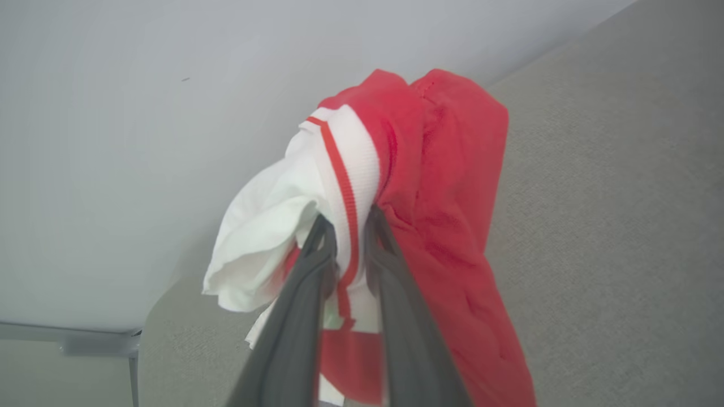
Prompt: Which of these two is further from the camera: the spot at pixel x=253, y=68, the spot at pixel x=591, y=163?
A: the spot at pixel x=591, y=163 B: the spot at pixel x=253, y=68
Response: B

Prompt: Of the spot at pixel x=569, y=186 and the spot at pixel x=295, y=117, is the latter farther from the camera?
A: Yes B: No
Response: A

Prompt: From where the camera stands, is the spot at pixel x=608, y=157 or the spot at pixel x=617, y=79 closer?
A: the spot at pixel x=617, y=79 B: the spot at pixel x=608, y=157
Response: B

Prompt: For the log: distance between the spot at pixel x=295, y=117 and the spot at pixel x=253, y=68?
A: 0.19 m B: 0.36 m C: 0.11 m D: 0.65 m
Response: C

Prompt: the spot at pixel x=541, y=196 further than 0.7 m from cam
A: Yes B: No
Response: B

Prompt: What's the length of the vector from the spot at pixel x=608, y=157 to the spot at pixel x=541, y=196?
A: 0.09 m B: 0.05 m
Response: A

Prompt: What's the length of the vector from the spot at pixel x=569, y=186 to the spot at pixel x=591, y=163?
A: 0.04 m B: 0.02 m
Response: A

